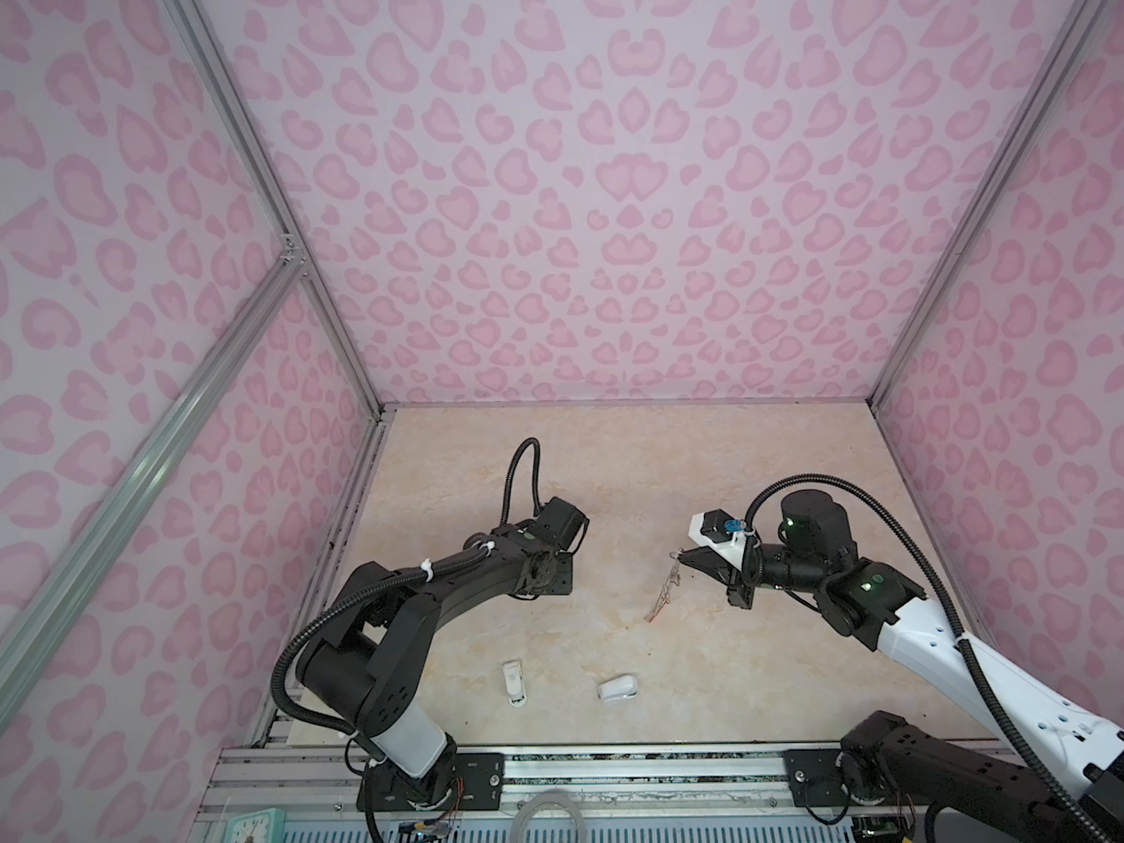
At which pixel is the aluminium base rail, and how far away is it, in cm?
(615, 775), 76.3 cm
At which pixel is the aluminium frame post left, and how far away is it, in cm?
(373, 388), 121.3 cm
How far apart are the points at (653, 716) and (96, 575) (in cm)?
72.0
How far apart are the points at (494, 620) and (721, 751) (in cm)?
41.2
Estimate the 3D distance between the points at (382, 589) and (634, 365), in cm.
80.3
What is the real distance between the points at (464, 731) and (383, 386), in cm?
76.8
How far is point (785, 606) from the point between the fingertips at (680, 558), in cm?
14.9
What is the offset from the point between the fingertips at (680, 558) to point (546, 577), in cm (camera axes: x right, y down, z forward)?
-18.5, 1.9, -3.2
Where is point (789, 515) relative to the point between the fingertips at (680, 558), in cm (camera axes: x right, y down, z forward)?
10.4, -7.8, -14.0
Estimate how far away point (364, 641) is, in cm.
49.0
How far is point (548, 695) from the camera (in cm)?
83.1
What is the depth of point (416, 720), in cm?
57.8
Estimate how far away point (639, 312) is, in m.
1.08
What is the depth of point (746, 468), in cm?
111.4
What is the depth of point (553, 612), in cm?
91.5
